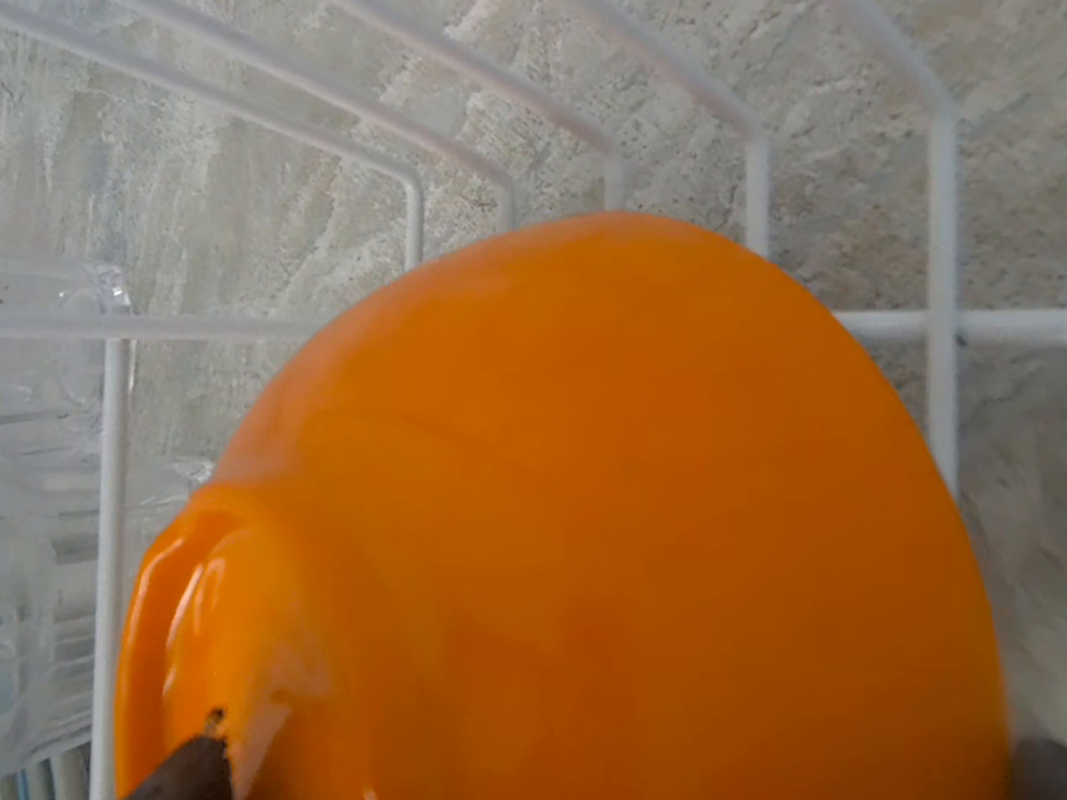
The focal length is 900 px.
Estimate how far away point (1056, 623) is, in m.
0.116
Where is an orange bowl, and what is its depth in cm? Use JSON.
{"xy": [585, 583], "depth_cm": 7.5}
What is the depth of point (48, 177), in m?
0.378
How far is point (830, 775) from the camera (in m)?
0.076
